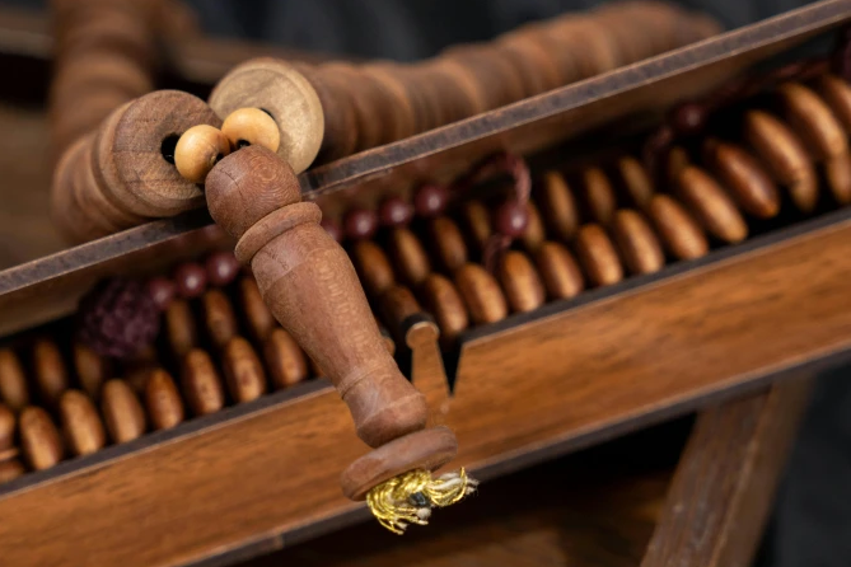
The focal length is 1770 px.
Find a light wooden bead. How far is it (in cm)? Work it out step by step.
Location: (711, 205)
Opposite edges: (682, 170), (740, 240)
Size in pixels = sqrt((740 - 682)^2 + (240 - 170)^2) = 91 px
Real size ≈ 1.7 cm
Depth = focal length * real size / size in pixels = 1770 * 1.7 / 91 = 33.1 cm
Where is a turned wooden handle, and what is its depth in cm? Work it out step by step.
Location: (312, 289)
Opposite edges: (228, 157), (403, 434)
Size in pixels = sqrt((403 - 228)^2 + (434 - 157)^2) = 328 px
Real size ≈ 5.1 cm
Depth = focal length * real size / size in pixels = 1770 * 5.1 / 328 = 27.5 cm
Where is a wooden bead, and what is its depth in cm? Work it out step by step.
Location: (782, 157)
Opposite edges: (751, 111), (816, 205)
Size in pixels = sqrt((816 - 751)^2 + (205 - 111)^2) = 114 px
Real size ≈ 2.1 cm
Depth = focal length * real size / size in pixels = 1770 * 2.1 / 114 = 32.6 cm
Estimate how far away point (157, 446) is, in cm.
31.1
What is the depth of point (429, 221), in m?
0.34
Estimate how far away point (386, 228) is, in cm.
34.2
